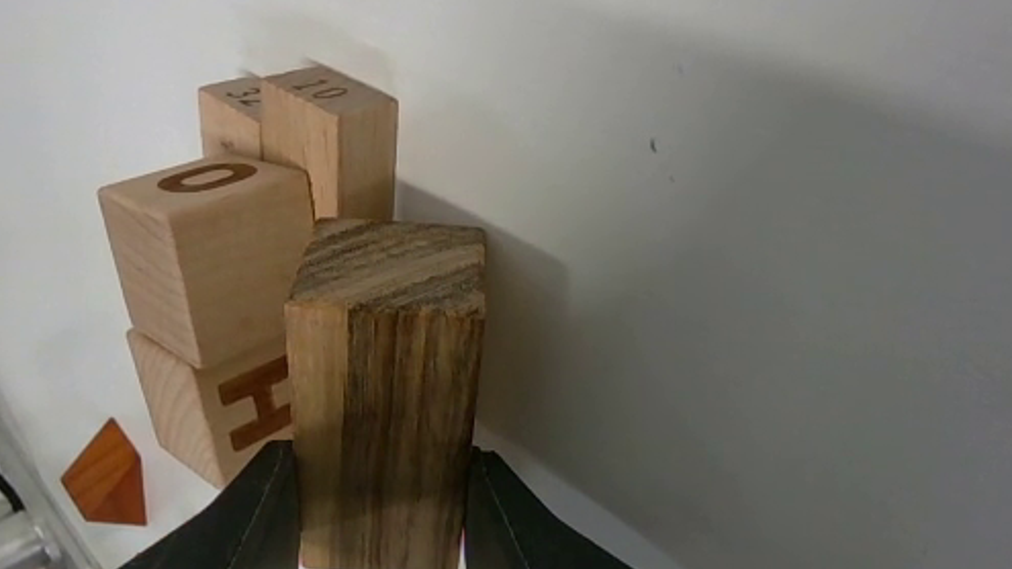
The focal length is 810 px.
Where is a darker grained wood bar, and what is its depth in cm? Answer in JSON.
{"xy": [387, 299], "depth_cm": 12.0}
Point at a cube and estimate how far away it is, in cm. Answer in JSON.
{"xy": [209, 234], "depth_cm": 13.7}
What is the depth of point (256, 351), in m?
0.154
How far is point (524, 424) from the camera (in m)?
0.149
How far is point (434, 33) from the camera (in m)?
0.130
